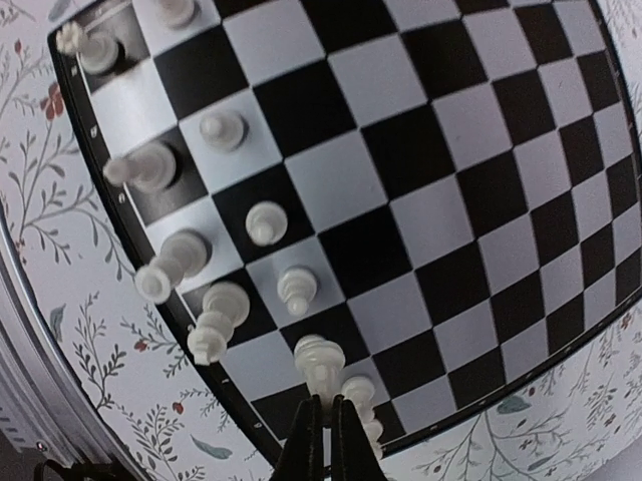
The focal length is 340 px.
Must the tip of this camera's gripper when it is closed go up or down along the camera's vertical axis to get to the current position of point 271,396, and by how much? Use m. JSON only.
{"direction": "down", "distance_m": 0.023}

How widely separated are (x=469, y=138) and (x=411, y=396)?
127 millimetres

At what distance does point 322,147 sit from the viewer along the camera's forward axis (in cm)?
12.8

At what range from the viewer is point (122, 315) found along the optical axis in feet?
0.502

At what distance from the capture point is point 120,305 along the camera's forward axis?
0.498 ft

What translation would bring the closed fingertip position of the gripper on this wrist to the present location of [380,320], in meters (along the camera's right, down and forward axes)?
(0.024, -0.016, 0.053)

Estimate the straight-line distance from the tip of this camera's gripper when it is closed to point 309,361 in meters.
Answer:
0.022

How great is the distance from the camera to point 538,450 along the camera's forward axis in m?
0.212

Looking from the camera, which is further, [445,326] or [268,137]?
[445,326]

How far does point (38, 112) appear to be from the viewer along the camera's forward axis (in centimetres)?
12.5

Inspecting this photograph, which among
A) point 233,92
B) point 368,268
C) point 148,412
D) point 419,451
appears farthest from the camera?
point 419,451

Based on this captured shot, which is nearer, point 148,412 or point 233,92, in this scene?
point 233,92

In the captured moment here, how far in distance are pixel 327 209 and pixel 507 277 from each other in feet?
0.306

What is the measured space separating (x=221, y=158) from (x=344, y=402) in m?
0.096

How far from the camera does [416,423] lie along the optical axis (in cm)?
16.5

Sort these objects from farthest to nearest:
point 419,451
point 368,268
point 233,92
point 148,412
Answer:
point 419,451, point 148,412, point 368,268, point 233,92

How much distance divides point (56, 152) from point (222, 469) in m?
0.211

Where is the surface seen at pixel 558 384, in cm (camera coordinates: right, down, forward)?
(17.3, 10.7, 19.5)

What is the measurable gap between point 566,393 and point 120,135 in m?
0.324

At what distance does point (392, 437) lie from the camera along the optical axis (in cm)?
16.6

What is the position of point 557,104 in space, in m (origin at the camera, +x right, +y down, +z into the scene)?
(0.115, -0.065, 0.132)

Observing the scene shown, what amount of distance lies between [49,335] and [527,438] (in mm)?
342

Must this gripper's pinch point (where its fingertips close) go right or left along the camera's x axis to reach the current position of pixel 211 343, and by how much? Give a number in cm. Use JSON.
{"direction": "left", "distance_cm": 3.6}

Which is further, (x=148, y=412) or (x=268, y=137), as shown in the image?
(x=148, y=412)

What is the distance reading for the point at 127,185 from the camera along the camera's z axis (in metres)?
0.123

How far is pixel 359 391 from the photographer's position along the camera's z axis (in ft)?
0.490

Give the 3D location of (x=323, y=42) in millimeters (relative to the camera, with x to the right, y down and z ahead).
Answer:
(0, -76, 118)
